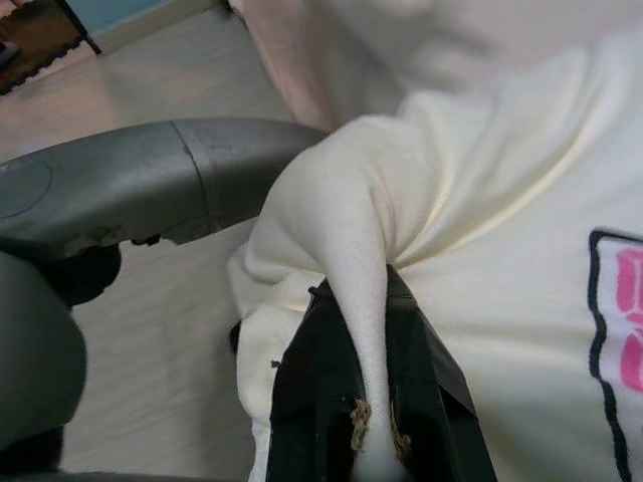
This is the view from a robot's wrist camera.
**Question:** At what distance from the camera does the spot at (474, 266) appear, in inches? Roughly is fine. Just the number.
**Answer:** 4

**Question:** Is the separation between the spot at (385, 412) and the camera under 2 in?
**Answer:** No.

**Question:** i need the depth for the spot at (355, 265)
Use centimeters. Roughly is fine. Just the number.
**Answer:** 8

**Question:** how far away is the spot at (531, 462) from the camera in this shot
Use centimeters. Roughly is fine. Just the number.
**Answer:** 9

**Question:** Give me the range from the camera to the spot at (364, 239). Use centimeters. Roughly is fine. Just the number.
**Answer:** 8

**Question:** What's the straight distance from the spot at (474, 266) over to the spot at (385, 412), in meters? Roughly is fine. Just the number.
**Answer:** 0.05

